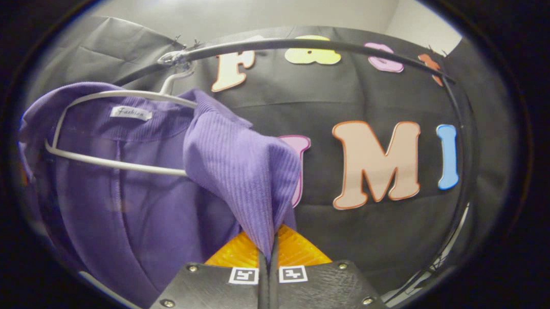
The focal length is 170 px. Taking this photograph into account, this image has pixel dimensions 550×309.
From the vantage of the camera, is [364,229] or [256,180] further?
[364,229]

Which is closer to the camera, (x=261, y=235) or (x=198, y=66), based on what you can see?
(x=261, y=235)

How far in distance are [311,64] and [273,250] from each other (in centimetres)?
69.4

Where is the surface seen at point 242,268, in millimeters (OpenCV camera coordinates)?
(-16, 67, 64)

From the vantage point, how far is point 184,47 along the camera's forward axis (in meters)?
0.72

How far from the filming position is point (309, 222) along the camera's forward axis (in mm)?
473

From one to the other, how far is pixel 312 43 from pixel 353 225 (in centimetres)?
54.4

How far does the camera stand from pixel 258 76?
23.29 inches

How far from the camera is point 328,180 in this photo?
47.7cm

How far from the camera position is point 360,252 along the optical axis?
41.0cm

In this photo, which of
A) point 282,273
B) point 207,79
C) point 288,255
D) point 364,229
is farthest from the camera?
point 207,79

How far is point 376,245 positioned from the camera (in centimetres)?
40.3

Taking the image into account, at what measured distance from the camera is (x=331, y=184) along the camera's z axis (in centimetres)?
47.3

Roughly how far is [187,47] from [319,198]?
124.0 centimetres

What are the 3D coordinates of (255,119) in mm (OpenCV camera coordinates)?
(-67, -140, 559)

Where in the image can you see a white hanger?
(111,160)

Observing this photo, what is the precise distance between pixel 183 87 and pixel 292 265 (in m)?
0.86

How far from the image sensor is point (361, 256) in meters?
0.40
